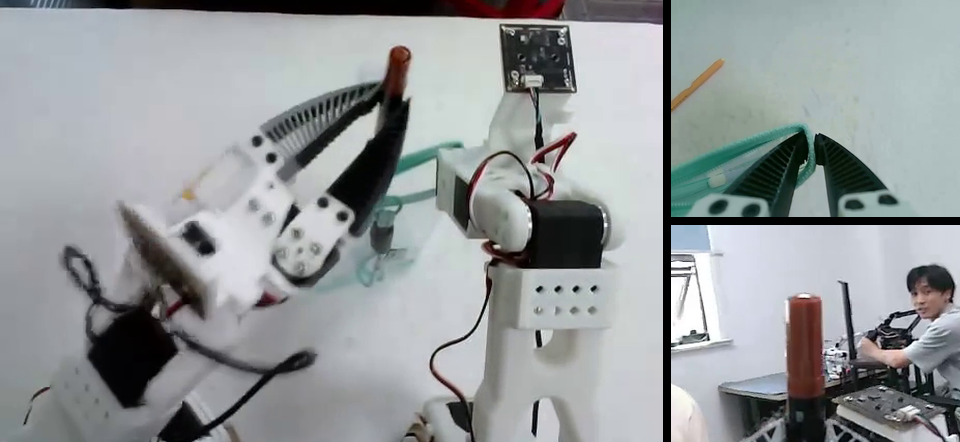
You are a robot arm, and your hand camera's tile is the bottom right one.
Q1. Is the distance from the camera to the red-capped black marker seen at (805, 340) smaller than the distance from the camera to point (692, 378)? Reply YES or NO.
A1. YES.

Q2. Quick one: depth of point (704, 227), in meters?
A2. The depth is 2.39m.

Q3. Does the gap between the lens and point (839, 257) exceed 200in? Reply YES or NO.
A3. NO.

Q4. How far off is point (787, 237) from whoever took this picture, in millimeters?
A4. Depth: 2734mm.

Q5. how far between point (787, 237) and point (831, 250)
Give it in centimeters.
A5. roughly 34cm

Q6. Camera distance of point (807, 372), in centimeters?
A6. I'd estimate 12cm.

